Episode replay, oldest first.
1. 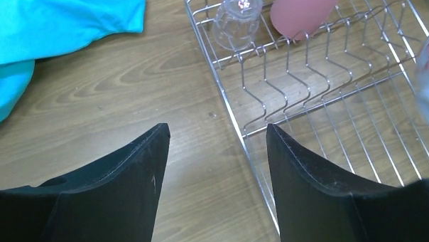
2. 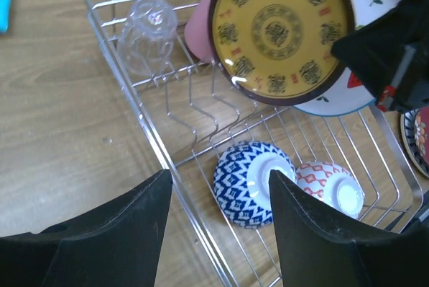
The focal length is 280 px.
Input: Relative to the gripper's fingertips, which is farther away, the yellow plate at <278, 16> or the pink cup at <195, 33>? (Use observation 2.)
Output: pink cup
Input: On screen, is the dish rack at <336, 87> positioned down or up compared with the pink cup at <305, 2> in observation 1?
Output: down
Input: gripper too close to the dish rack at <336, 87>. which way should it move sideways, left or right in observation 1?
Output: left
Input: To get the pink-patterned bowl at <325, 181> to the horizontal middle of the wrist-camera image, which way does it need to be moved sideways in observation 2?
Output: left
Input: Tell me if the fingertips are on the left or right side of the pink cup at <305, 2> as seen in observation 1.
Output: left
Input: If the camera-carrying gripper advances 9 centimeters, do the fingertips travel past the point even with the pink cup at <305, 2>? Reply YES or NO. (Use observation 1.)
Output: NO
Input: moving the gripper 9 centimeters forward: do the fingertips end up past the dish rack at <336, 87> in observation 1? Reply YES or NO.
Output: NO
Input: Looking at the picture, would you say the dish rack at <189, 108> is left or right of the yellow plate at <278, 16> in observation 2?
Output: left
